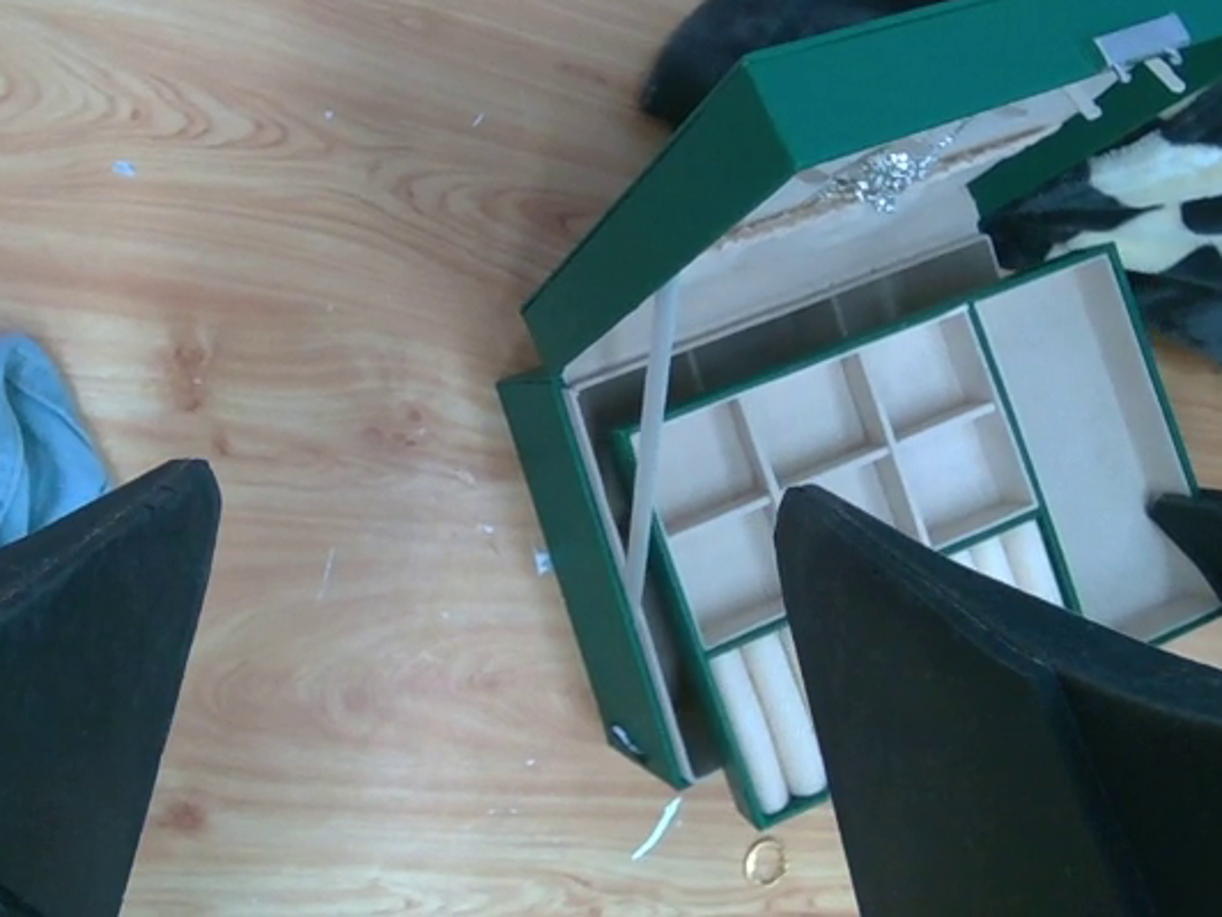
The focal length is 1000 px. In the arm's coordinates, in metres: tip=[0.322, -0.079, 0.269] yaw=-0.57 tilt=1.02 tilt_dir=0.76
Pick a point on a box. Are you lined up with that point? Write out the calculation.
Box: pixel (582, 561)
Spot straight below the gripper: (261, 478)
Error right in the image ≈ 0.123 m
Error up in the image ≈ -0.031 m
Image right, in the arm's axes = (cos(yaw), sin(yaw)) = (cos(-0.57), sin(-0.57)) = (0.842, -0.540)
Image up, in the arm's axes = (-sin(yaw), cos(yaw)) = (0.540, 0.842)
Move = error right * image right + error up * image up = 0.123 * (0.842, -0.540) + (-0.031) * (0.540, 0.842) = (0.087, -0.093) m
New position = tip + move = (0.322, -0.079) + (0.087, -0.093) = (0.409, -0.172) m
Length of the move = sqrt(0.087^2 + (-0.093)^2) = 0.127 m
Lined up (within 0.02 m)? 0.127 >= 0.02, so no
